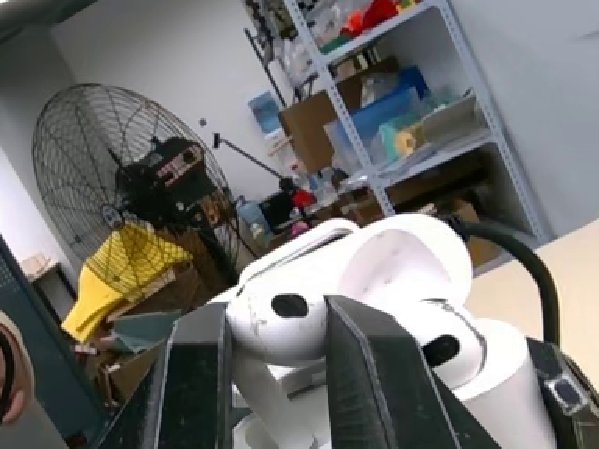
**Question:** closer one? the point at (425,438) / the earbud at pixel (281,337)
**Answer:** The point at (425,438).

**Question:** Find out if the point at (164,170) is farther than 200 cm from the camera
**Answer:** No.

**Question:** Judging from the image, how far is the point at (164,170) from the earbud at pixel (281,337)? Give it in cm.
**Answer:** 121.5 cm.

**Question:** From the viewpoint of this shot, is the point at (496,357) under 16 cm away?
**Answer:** Yes.

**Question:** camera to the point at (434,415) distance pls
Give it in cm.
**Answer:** 6.9 cm.

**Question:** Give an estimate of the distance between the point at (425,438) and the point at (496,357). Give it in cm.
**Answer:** 5.7 cm.

